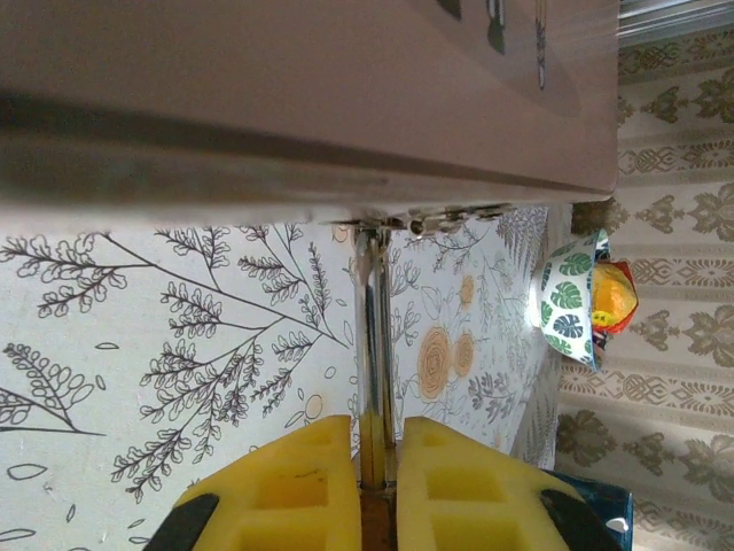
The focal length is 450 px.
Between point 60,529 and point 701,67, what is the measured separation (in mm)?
723

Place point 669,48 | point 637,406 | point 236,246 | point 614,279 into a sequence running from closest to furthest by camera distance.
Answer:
1. point 236,246
2. point 614,279
3. point 637,406
4. point 669,48

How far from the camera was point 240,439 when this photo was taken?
0.435ft

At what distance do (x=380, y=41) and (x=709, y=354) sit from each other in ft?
1.957

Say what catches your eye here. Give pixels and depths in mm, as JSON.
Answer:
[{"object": "shackle", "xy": [375, 327], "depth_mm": 81}]

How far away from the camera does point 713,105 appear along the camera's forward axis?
531mm

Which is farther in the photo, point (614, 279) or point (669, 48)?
point (669, 48)

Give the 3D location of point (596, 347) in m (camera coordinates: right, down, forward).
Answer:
(0.209, 0.066, 0.412)

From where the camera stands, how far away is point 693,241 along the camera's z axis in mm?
521

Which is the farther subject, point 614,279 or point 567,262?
point 614,279

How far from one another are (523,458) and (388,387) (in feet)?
1.219

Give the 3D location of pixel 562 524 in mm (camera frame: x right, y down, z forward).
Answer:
(24, 31, 56)

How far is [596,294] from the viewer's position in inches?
15.19

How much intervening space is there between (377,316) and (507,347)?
0.290 meters

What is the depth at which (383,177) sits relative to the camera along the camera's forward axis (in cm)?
5.2

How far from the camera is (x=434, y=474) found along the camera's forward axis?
0.231ft

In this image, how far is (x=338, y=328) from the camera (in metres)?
0.170

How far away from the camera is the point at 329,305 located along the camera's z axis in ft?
0.542
